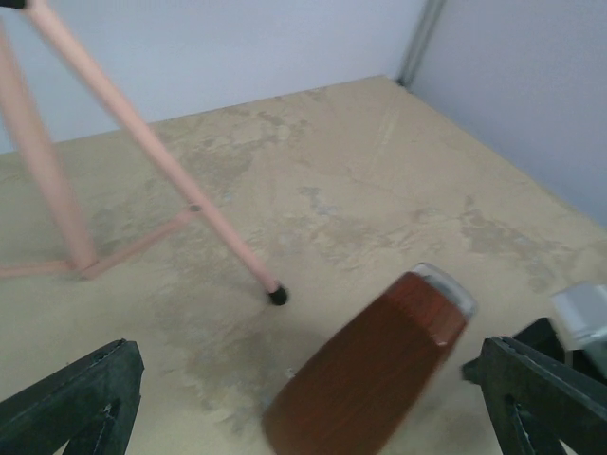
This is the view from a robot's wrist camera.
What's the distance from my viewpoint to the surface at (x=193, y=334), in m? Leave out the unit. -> 0.349
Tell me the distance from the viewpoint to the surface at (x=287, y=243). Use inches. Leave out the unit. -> 17.4
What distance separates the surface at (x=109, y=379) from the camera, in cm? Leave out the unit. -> 8.1
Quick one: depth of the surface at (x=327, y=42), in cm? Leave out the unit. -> 64.8
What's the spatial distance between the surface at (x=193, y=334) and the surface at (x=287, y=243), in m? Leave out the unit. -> 0.151
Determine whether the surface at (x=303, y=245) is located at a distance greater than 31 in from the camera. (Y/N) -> N
